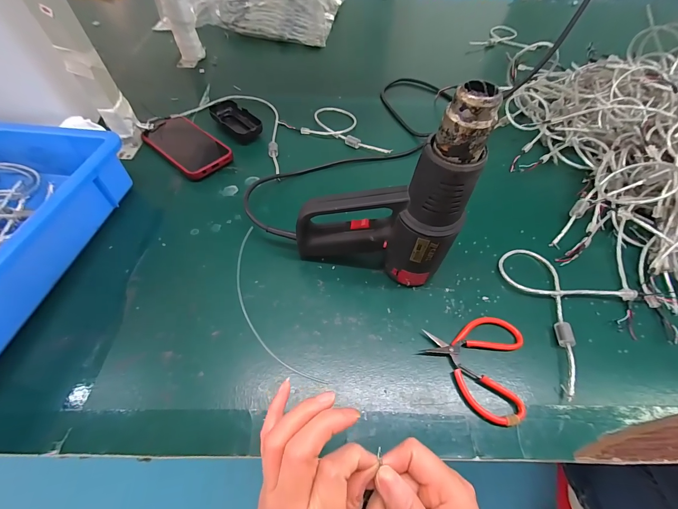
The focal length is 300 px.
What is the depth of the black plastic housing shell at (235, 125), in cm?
54.3
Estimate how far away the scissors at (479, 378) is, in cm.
32.6
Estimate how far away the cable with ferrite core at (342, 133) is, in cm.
55.8
